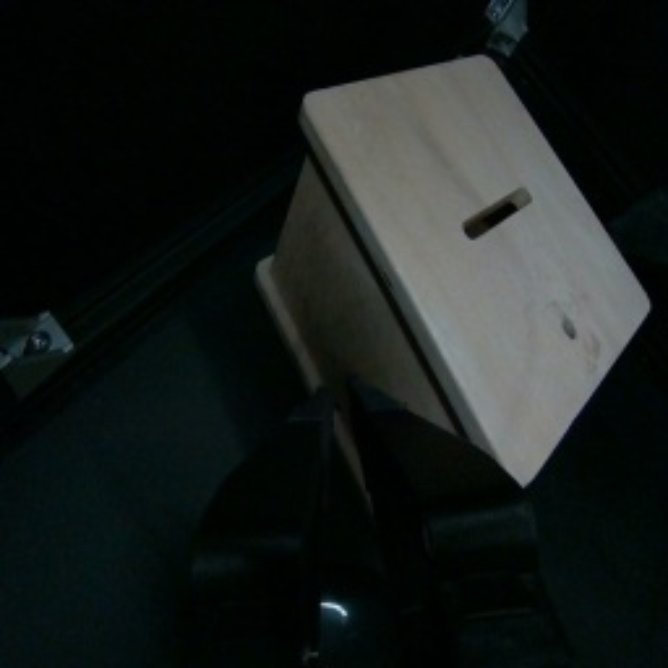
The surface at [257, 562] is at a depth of 0.069 m.
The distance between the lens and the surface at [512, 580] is 0.071 m.
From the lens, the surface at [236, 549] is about 0.070 m away.
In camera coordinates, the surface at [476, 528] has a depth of 0.071 m.
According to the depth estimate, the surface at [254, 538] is 0.071 m from the camera.
